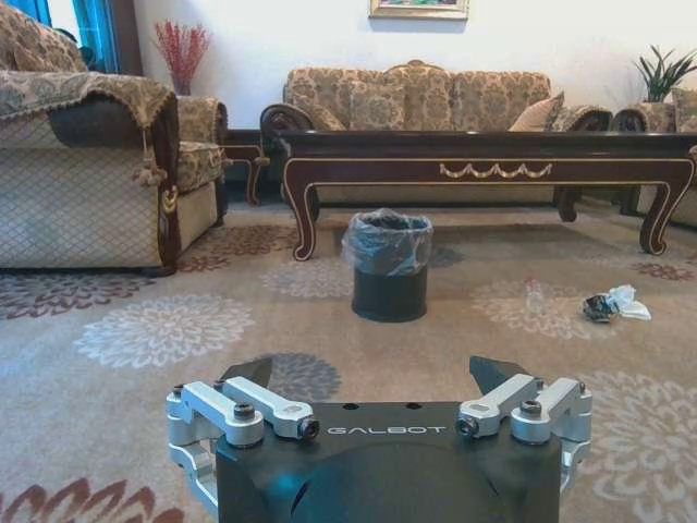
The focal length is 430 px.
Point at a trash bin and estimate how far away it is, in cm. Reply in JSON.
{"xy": [386, 244], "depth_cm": 115.0}
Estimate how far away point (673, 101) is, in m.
2.51
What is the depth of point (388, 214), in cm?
132.7
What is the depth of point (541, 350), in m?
1.06
